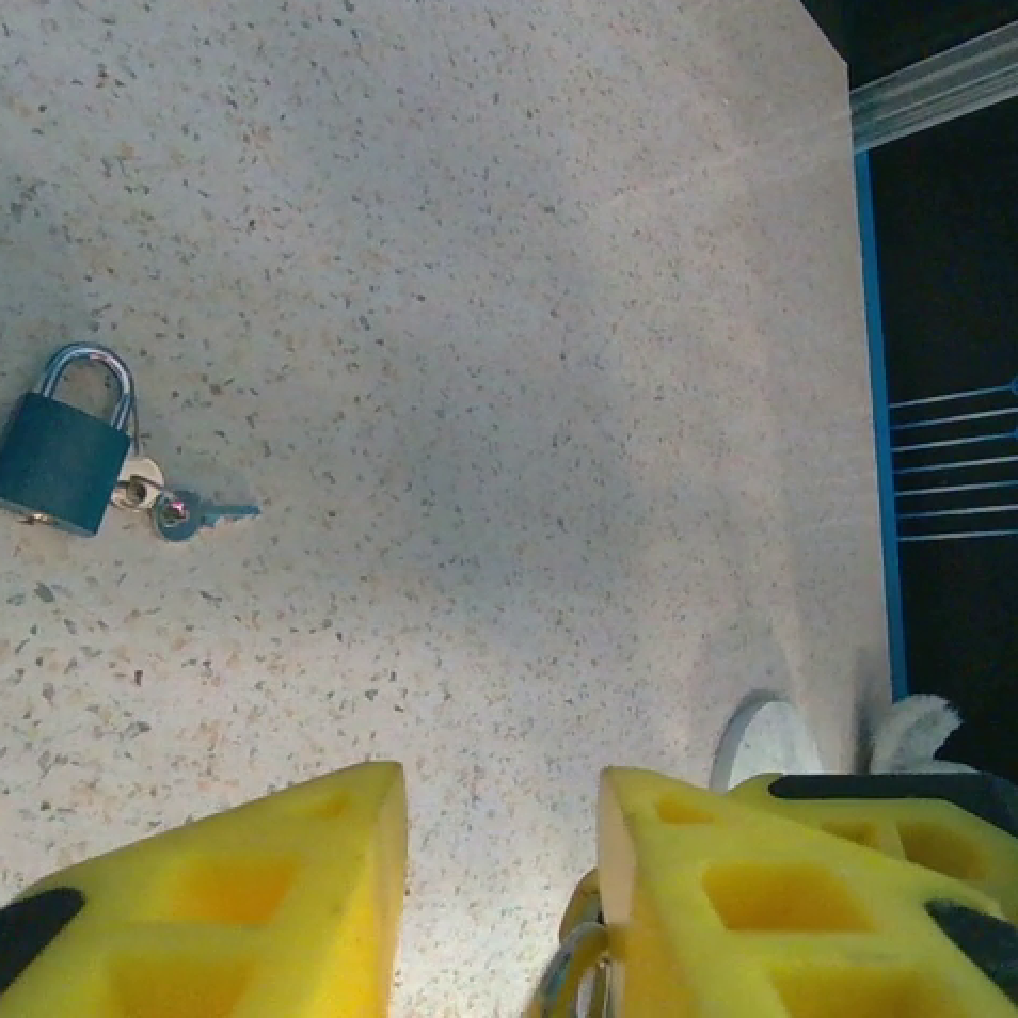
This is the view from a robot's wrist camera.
how long the larger black padlock at (58, 462) is? I need it in mm. Answer: About 43 millimeters
How much distance separates the camera from the larger black padlock at (58, 462)? I need it in mm. Answer: About 177 millimeters
